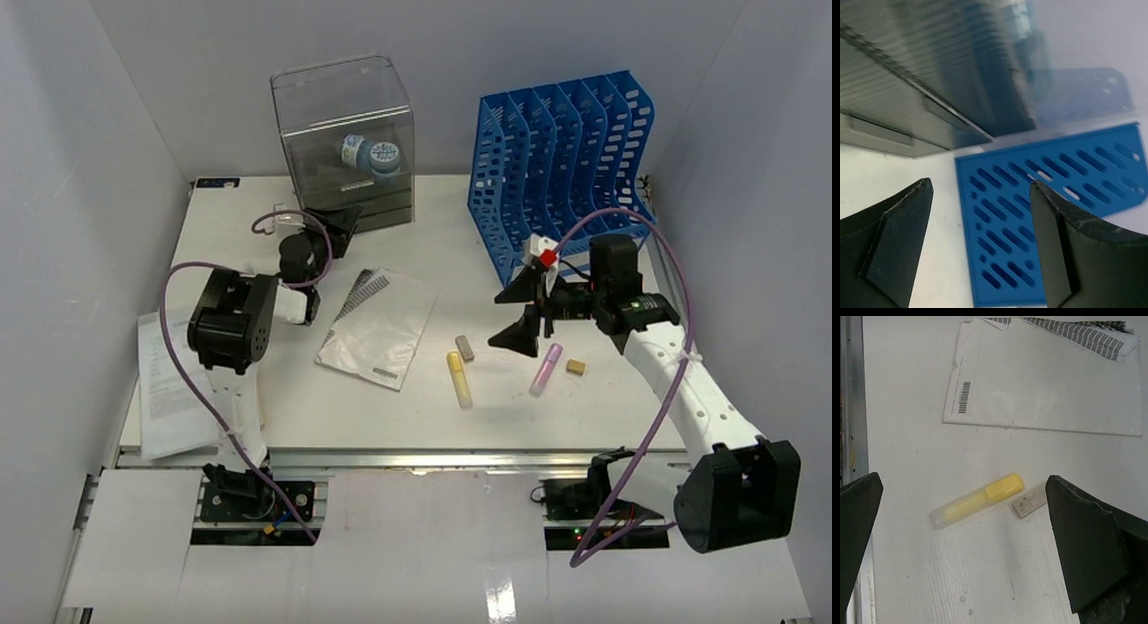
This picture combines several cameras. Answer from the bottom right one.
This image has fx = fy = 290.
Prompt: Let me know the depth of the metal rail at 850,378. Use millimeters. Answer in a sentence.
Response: The camera is separated from the metal rail at 850,378 by 467 mm.

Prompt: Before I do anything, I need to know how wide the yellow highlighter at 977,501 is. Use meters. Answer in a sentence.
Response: The estimated width of the yellow highlighter at 977,501 is 0.023 m.

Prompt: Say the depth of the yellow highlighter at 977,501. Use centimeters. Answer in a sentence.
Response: In camera coordinates, the yellow highlighter at 977,501 has a depth of 34.6 cm.

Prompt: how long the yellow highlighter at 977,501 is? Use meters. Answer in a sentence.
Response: Physically, the yellow highlighter at 977,501 is about 0.121 m in length.

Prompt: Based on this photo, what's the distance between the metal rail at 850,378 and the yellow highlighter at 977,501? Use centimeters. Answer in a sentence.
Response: distance from the metal rail at 850,378 to the yellow highlighter at 977,501 is roughly 29.4 cm

